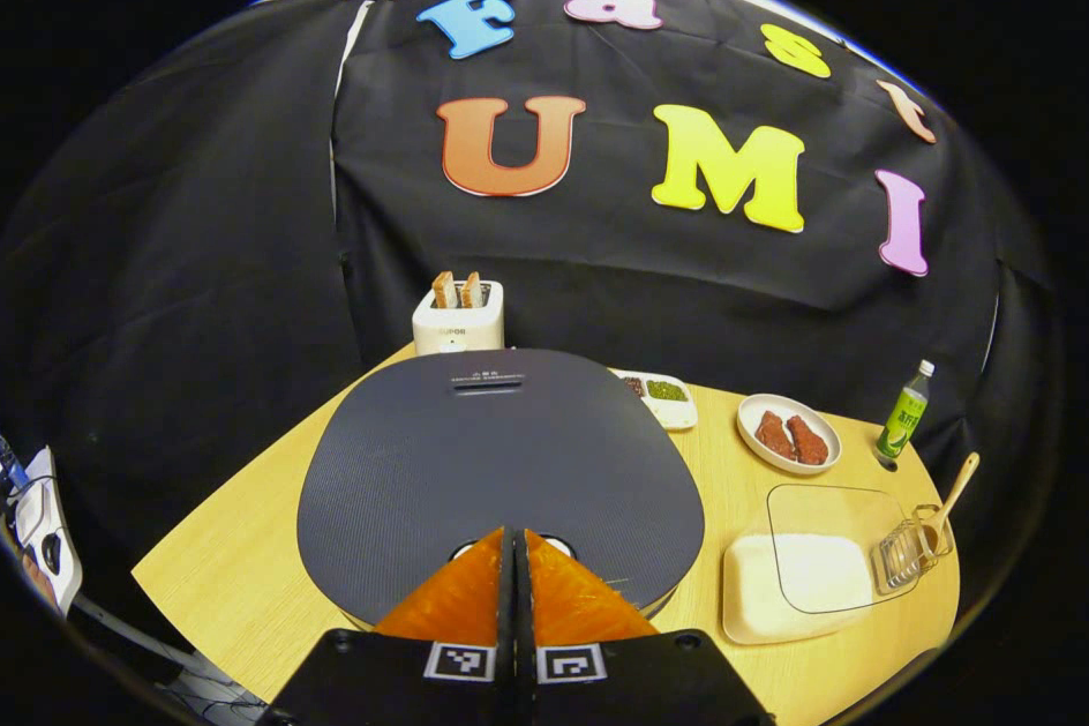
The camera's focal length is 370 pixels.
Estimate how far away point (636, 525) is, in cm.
14.7
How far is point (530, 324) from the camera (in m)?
0.756
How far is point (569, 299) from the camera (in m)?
0.708
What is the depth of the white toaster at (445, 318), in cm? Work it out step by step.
Actual size: about 11.8 cm
Edge pixels: (412, 321), (503, 313)
Size in the image = sqrt((503 - 412)^2 + (321 - 313)^2) = 91 px
Depth = focal length * actual size / size in the image = 370 * 11.8 / 91 = 48.0 cm
